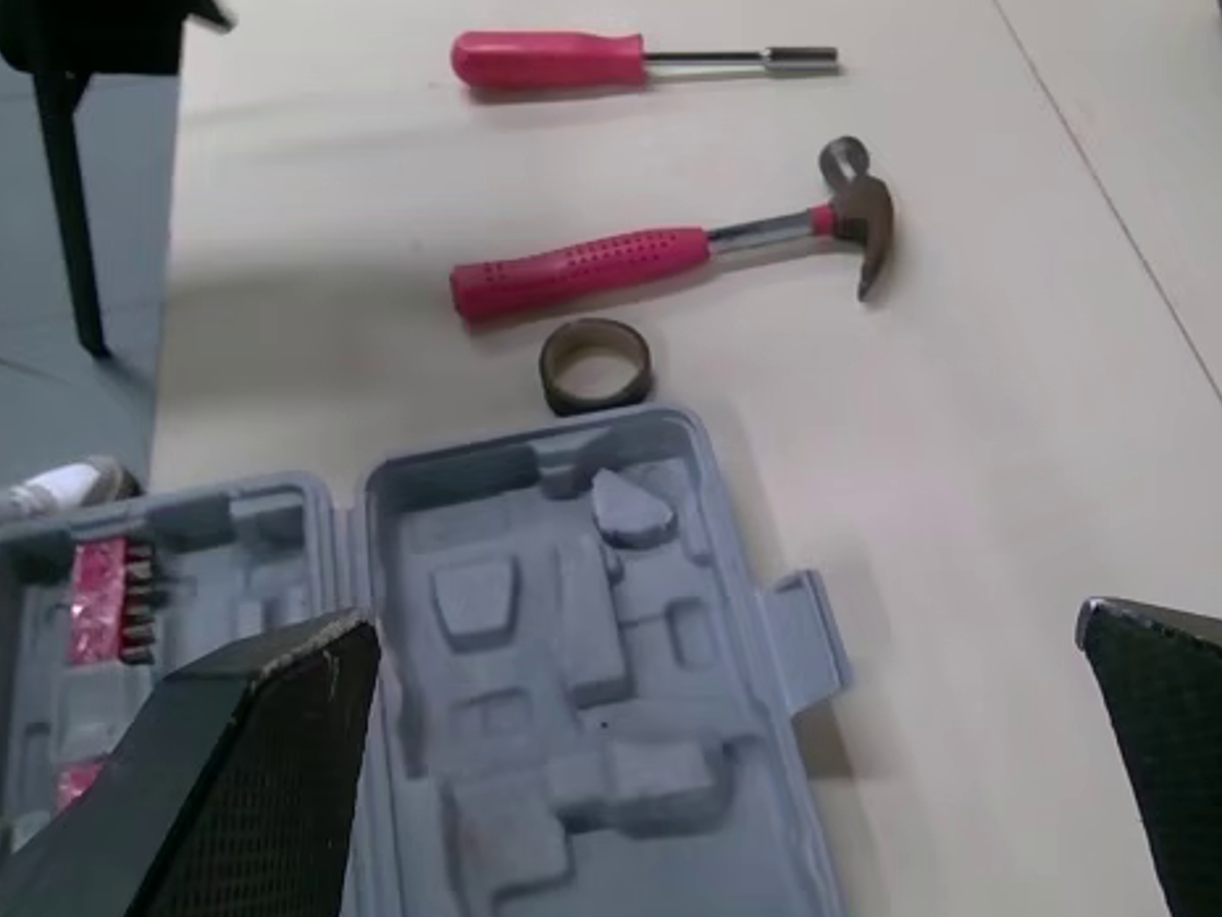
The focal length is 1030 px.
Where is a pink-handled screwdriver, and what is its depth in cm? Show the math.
Position in the image: (495, 61)
Edge pixels: (453, 61), (837, 61)
Size in the image = 837 - 453 = 384 px
True size ≈ 17.4 cm
Distance from the camera = focal length * true size / size in the image = 1030 * 17.4 / 384 = 46.7 cm
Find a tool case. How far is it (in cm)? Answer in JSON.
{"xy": [589, 871], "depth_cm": 29.1}
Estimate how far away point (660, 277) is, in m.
0.408
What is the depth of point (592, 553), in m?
0.332
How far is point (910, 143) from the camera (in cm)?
44.5
